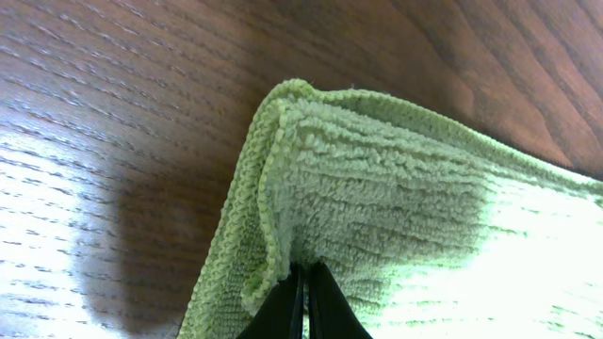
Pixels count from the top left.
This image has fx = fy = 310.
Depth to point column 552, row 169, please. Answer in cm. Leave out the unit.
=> 12.9
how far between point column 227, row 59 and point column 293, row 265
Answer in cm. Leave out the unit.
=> 5.9
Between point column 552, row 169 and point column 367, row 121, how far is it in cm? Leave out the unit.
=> 9.6
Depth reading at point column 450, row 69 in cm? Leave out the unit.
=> 10.3
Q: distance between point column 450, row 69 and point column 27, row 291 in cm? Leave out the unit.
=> 13.5
